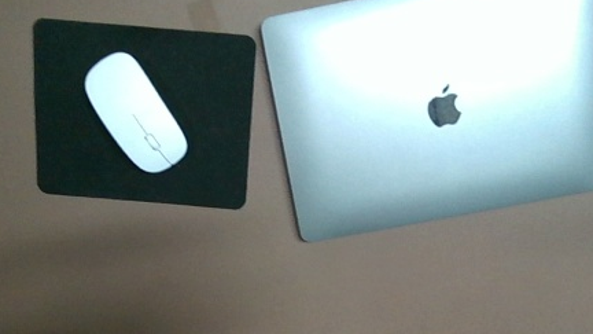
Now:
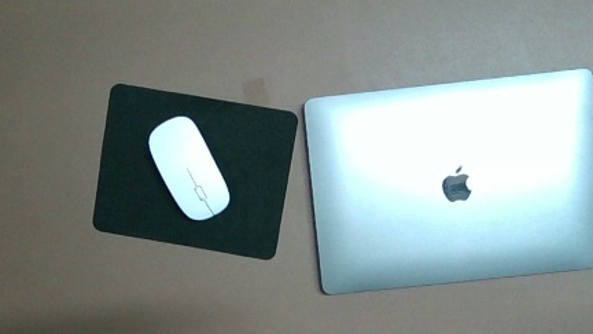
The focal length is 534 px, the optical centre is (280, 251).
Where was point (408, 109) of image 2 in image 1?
[383, 20]
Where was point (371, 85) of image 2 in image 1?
out of view
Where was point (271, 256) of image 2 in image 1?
[240, 205]
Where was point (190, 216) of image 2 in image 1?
[144, 168]
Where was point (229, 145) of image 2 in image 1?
[180, 81]
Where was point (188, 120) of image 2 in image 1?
[128, 56]
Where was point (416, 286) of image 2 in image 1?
[404, 225]
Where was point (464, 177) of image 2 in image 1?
[452, 98]
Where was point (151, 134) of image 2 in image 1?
[87, 76]
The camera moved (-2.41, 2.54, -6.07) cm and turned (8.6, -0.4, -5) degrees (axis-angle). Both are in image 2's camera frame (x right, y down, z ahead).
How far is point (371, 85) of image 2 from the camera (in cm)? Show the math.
Match in image 1: out of view, so can't triangulate
Depth by eye ≈ 56.3 cm
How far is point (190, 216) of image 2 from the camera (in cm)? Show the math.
Match in image 1: (144, 168)
Lens distortion: small
With the camera's turn undone = (144, 168) rotated by (-8.6, 0.4, 5) degrees = (154, 238)
Shift in x = 154 - 190 = -36 px
Pixels from centre = 154 - 280 = -126 px
Depth = (focal length × move right - pixels from centre × move ahead) / shift = (534 × (-2.41) - (-126) × (-6.07)) / (-36) = (-1286.94 - 764.82) / (-36) = -2051.76 / (-36) = 57.0 cm
